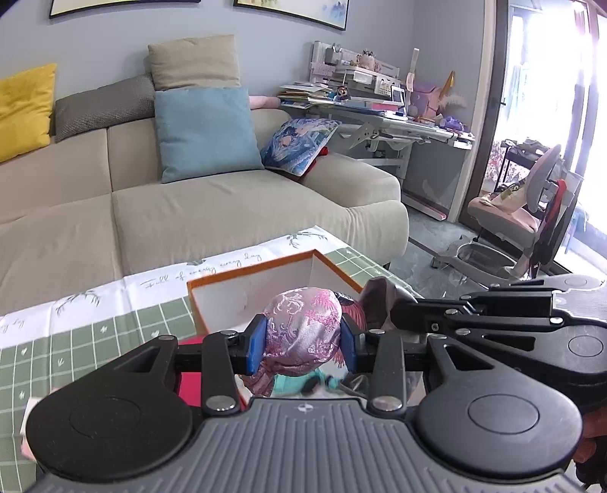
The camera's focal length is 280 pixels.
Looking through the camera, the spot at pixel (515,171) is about 151.7 centimeters away.
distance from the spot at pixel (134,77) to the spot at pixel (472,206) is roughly 168.2 centimeters
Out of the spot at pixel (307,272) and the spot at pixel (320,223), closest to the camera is the spot at pixel (307,272).
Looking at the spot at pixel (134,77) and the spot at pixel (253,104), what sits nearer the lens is the spot at pixel (134,77).
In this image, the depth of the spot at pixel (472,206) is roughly 119.1 centimeters.
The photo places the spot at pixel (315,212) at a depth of 87.1 centimeters.
